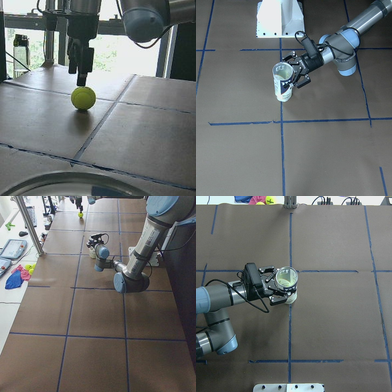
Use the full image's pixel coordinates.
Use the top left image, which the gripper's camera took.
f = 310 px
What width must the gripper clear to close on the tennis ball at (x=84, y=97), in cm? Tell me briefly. Width-wise, the tennis ball at (x=84, y=97) comes in at 6.6 cm.
